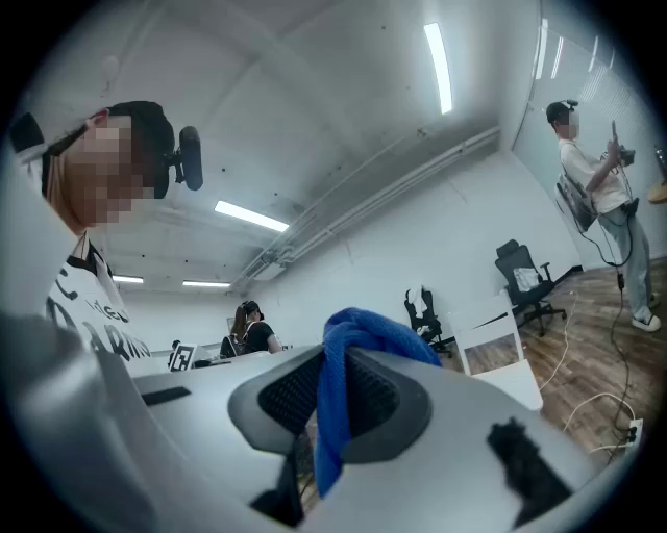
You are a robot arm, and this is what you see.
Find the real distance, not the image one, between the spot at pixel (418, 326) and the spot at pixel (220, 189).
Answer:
approximately 401 cm
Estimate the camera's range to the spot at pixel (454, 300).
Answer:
approximately 220 cm
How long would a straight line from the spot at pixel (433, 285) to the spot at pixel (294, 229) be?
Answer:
approximately 299 cm
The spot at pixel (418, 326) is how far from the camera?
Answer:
approximately 225 cm
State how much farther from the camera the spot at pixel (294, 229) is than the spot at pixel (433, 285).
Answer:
approximately 97 cm
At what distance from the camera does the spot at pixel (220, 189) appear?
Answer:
approximately 219 cm
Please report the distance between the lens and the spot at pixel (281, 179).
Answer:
approximately 257 cm
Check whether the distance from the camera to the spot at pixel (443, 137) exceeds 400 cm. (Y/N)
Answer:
N
